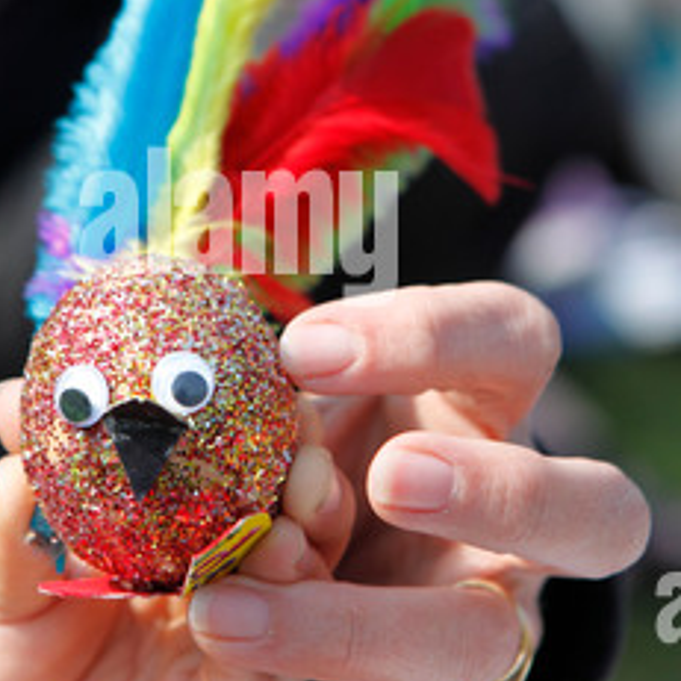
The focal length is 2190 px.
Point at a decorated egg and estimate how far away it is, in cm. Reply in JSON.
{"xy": [157, 420], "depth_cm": 34.2}
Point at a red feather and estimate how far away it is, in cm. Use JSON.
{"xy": [349, 131], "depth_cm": 36.9}
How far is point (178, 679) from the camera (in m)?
0.381
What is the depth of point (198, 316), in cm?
35.0
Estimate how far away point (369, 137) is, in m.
0.372
